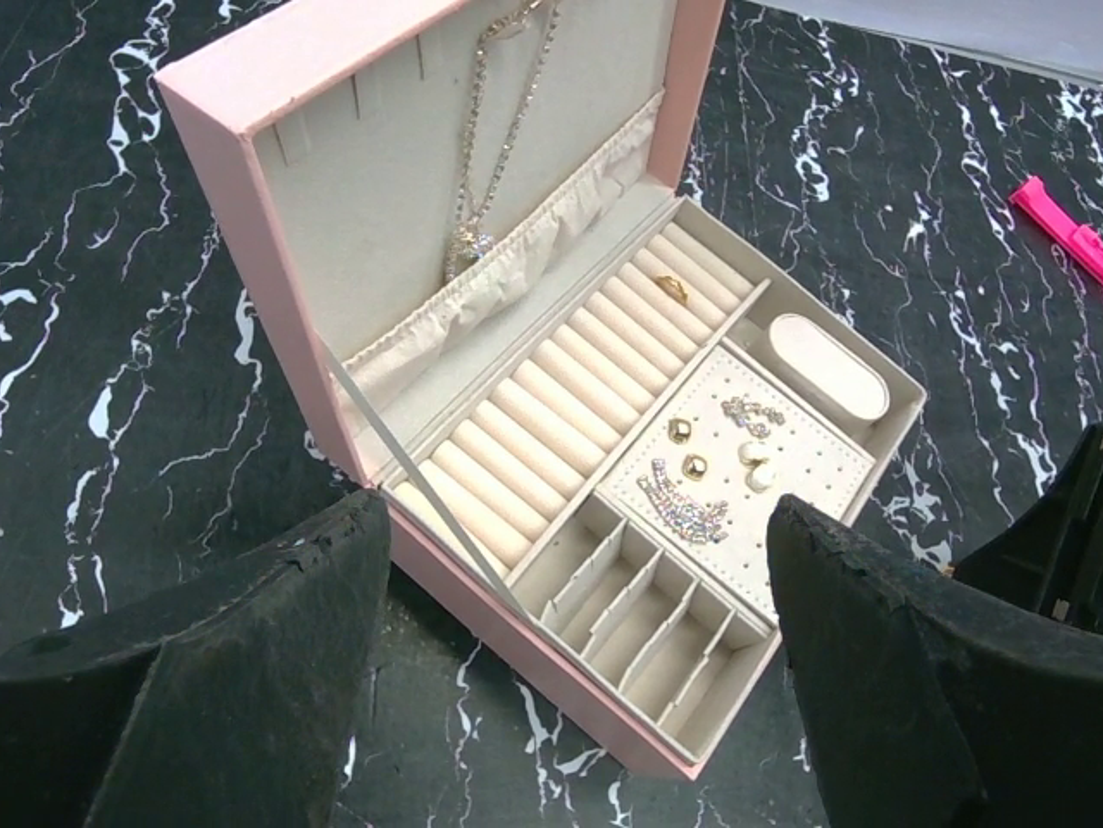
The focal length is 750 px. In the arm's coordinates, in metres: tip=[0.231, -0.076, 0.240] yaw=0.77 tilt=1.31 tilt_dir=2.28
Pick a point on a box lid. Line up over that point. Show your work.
Box lid: at (309, 156)
Where the gripper would land: (459, 651)
Offset right in the picture ≈ -0.068 m
Offset up in the picture ≈ 0.097 m
Picture right, in the arm's axes = (cos(yaw), sin(yaw)) = (cos(0.77), sin(0.77)) = (0.718, 0.696)
Picture up, in the arm's axes = (-sin(yaw), cos(yaw)) = (-0.696, 0.718)
Move = offset right × picture right + offset up × picture up = -0.068 × (0.718, 0.696) + 0.097 × (-0.696, 0.718) = (-0.116, 0.022) m
New position = tip + move = (0.231, -0.076) + (-0.116, 0.022) = (0.115, -0.054) m
Distance to move = √((-0.116)² + 0.022²) = 0.118 m
Lined up already (within 0.02 m)? 0.118 ≥ 0.02, so no
